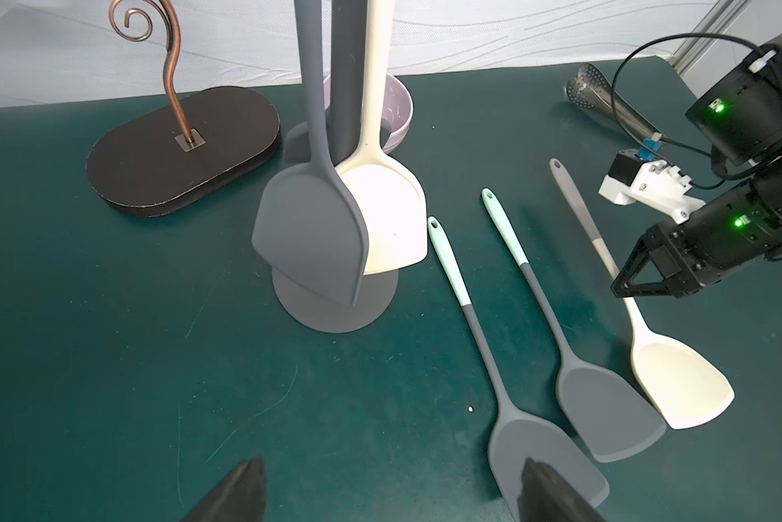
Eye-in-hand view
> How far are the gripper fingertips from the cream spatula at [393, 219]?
about 19.1 cm
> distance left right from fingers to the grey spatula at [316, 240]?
5.3 cm to the left
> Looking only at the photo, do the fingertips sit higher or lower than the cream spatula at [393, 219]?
lower
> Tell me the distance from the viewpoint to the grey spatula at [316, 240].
about 24.3 cm
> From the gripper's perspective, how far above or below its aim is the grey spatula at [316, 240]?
0.6 cm up
